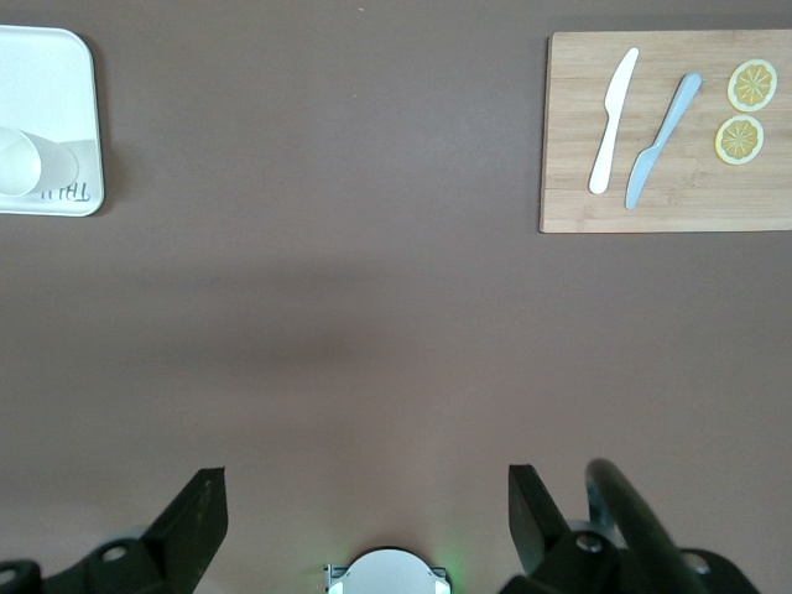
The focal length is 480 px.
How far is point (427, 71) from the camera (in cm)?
58.6
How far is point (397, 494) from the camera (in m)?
0.704
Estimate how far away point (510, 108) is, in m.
0.596
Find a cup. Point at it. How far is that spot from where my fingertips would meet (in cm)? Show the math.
Where the fingertips would meet: pixel (367, 473), depth ≈ 16.4 cm
Cup: pixel (37, 163), depth ≈ 53.0 cm
Forward = object depth − fingertip depth = 53.0 − 16.4 = 36.6 cm
Right of the fingertips ≈ -39.3 cm
Down from the fingertips ≈ -21.1 cm
Straight-line distance = √(forward² + right² + down²) = √(36.6² + (-39.3)² + (-21.1)²) = 57.7 cm
